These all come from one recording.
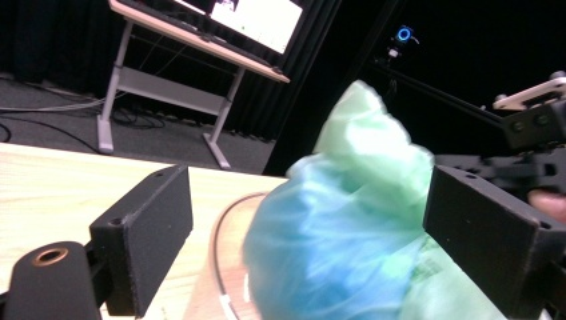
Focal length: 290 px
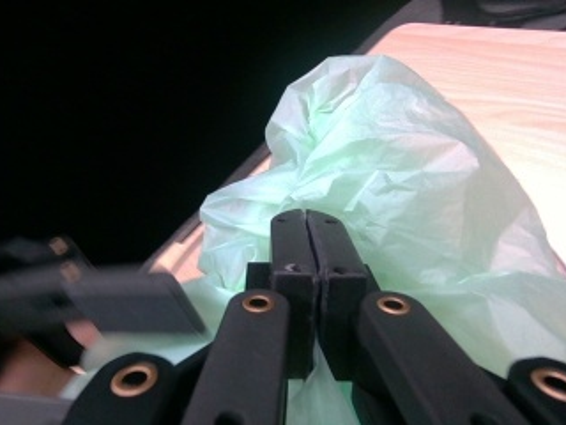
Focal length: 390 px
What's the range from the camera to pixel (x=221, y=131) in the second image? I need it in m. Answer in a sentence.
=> The range from the camera to pixel (x=221, y=131) in the second image is 1.06 metres.
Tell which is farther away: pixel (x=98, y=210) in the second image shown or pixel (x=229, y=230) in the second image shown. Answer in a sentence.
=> Of pixel (x=98, y=210) in the second image shown and pixel (x=229, y=230) in the second image shown, the more remote from the camera is pixel (x=98, y=210) in the second image shown.
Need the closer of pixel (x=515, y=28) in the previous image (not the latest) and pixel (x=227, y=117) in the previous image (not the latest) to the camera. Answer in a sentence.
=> Of the two, pixel (x=515, y=28) in the previous image (not the latest) and pixel (x=227, y=117) in the previous image (not the latest), the one nearest the camera is pixel (x=515, y=28) in the previous image (not the latest).
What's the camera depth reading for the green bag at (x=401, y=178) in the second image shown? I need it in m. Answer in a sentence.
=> The photo places the green bag at (x=401, y=178) in the second image shown at a depth of 0.12 metres.
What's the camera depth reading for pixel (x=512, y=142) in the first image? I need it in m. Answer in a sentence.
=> Pixel (x=512, y=142) in the first image has a depth from the camera of 0.24 metres.
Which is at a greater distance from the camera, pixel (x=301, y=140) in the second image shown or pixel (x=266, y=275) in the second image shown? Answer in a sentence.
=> Ranking pixel (x=301, y=140) in the second image shown and pixel (x=266, y=275) in the second image shown by depth, the farther comes out as pixel (x=301, y=140) in the second image shown.
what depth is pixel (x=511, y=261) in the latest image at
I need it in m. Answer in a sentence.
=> In camera coordinates, pixel (x=511, y=261) in the latest image has a depth of 0.12 metres.
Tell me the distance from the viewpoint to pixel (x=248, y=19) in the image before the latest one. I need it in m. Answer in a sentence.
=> Pixel (x=248, y=19) in the image before the latest one is at a depth of 2.09 metres.
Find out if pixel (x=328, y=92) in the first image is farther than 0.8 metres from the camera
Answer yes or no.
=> yes
